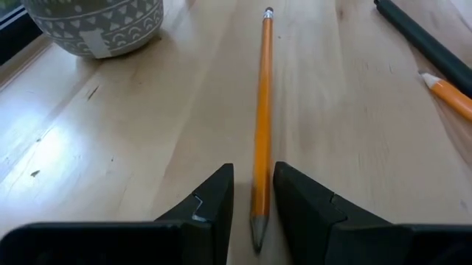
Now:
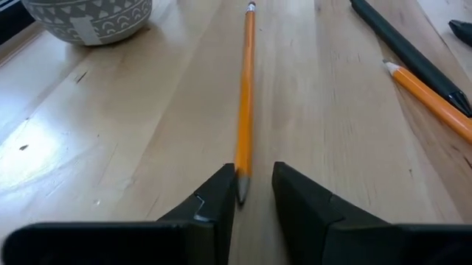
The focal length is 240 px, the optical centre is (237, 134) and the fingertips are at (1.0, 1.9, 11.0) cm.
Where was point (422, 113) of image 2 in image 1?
[465, 129]
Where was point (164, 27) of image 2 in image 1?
[177, 36]
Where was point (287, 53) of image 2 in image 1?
[309, 63]
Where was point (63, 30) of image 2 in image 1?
[73, 44]
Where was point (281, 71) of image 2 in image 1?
[304, 82]
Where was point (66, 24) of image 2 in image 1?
[75, 38]
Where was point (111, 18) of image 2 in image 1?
[122, 29]
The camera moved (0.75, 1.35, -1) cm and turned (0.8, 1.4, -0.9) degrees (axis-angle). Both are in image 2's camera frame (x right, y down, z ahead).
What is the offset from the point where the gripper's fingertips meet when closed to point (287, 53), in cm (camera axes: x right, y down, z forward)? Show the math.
Same point in image 1: (309, 63)
Lens distortion: small
Corrected for the turn = (309, 63) rotated by (-0.8, -1.4, 0.9) degrees = (303, 68)
Disparity in x = 303 - 287 = 16 px
Pixels from centre = 303 - 237 = 66 px
Depth = (focal length · move right - pixels from centre · move ahead) / disparity = (240 · 0.75 - 66 · (-1)) / 16 = (180 - (-66)) / 16 = 246 / 16 = 15.4 cm
Right of the camera = (x - centre x) · depth / focal length = (287 - 237) · 15.4 / 240 = 3.2 cm
Down from the camera = (y - centre y) · depth / focal length = (53 - 134) · 15.4 / 240 = -5.2 cm
Offset = (right, down, depth) - fingertips = (3.2, -5.2, 15.4) - (1.0, 1.9, 11.0) = (2.2, -7.1, 4.4) cm
Between the fingers? no
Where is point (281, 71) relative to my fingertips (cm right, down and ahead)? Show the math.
Same point in image 1: (304, 82)
Lens distortion: small
Corrected for the turn = (304, 82) rotated by (-0.8, -1.4, 0.9) degrees = (298, 87)
Disparity in x = 298 - 281 = 17 px
Pixels from centre = 298 - 237 = 61 px
Depth = (focal length · move right - pixels from centre · move ahead) / disparity = (240 · 0.75 - 61 · (-1)) / 17 = (180 - (-61)) / 17 = 241 / 17 = 14.2 cm
Right of the camera = (x - centre x) · depth / focal length = (281 - 237) · 14.2 / 240 = 2.6 cm
Down from the camera = (y - centre y) · depth / focal length = (71 - 134) · 14.2 / 240 = -3.7 cm
Offset = (right, down, depth) - fingertips = (2.6, -3.7, 14.2) - (1.0, 1.9, 11.0) = (1.6, -5.6, 3.2) cm
Between the fingers? no
